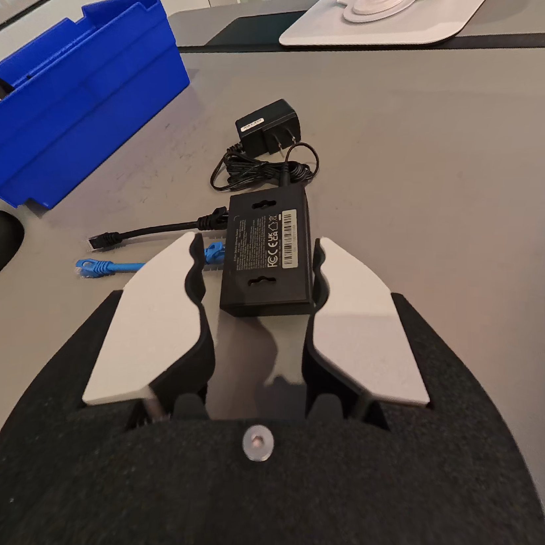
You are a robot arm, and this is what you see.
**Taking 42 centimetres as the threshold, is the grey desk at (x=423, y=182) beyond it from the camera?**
No.

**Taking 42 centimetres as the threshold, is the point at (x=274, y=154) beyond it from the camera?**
No.

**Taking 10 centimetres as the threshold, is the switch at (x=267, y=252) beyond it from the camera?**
Yes.

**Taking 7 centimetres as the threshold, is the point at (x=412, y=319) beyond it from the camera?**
Yes.

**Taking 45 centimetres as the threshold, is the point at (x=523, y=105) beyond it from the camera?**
No.

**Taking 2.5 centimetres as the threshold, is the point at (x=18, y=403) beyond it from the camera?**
Yes.

